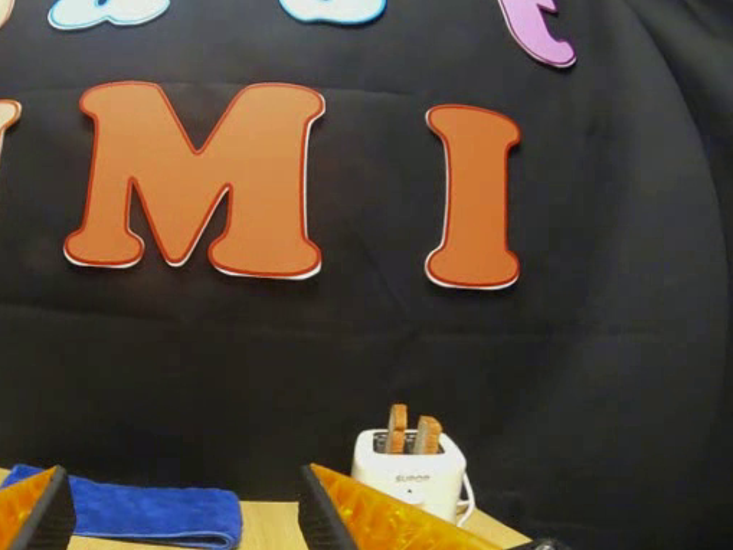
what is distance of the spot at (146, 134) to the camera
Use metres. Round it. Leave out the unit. 0.56
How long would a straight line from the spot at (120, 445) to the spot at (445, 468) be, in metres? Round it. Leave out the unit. 0.45
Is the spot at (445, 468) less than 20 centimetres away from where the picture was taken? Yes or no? No
